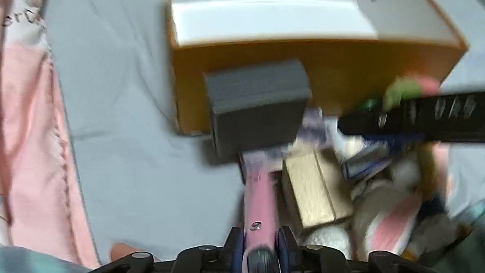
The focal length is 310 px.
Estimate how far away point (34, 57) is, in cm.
25.4
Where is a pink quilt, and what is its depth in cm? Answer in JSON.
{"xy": [5, 175], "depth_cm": 20.4}
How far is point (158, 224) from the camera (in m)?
0.252
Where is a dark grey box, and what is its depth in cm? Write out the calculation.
Location: (257, 105)
Endpoints: (210, 117), (308, 100)
Span in pixels = √((308 - 210)² + (117 - 100)²) = 99 px
Physical span ≈ 7.3 cm
Depth = focal length · physical span / span in pixels = 310 · 7.3 / 99 = 22.9 cm
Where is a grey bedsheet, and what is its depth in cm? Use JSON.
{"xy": [155, 190], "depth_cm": 26.5}
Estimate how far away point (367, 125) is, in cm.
17.8
